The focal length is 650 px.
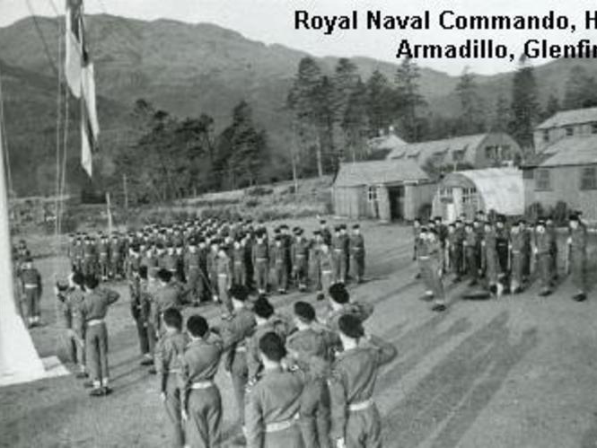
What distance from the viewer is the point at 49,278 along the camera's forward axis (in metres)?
28.3

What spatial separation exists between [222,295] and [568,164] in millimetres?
22281

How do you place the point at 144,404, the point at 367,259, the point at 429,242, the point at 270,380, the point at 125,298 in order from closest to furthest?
1. the point at 270,380
2. the point at 144,404
3. the point at 429,242
4. the point at 125,298
5. the point at 367,259

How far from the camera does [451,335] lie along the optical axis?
1288 centimetres

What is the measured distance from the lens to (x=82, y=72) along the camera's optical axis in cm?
1317

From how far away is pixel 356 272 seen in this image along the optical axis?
19.3 metres

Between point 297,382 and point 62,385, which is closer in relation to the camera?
point 297,382

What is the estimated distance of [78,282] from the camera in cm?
1147

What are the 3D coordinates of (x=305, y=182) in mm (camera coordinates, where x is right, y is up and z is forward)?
(709, 4065, 64184)

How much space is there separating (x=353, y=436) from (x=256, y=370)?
2228mm

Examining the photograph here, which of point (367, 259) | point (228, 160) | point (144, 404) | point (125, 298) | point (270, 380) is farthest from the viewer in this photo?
point (228, 160)

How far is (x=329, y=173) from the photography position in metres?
79.3

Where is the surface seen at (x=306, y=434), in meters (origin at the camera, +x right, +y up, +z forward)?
(0.08, -1.99, 6.15)

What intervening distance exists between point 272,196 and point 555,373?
48568mm

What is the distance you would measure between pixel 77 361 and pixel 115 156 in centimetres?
6244

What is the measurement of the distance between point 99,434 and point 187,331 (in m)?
2.30

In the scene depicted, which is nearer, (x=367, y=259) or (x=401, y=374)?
(x=401, y=374)

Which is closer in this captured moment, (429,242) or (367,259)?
(429,242)

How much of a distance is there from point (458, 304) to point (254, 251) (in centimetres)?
594

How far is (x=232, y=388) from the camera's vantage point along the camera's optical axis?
1077 cm

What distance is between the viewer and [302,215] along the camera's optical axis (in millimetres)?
48532

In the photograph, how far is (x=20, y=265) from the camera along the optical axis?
19234 mm

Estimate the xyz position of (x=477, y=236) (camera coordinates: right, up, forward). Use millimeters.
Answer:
(5000, -352, 18186)
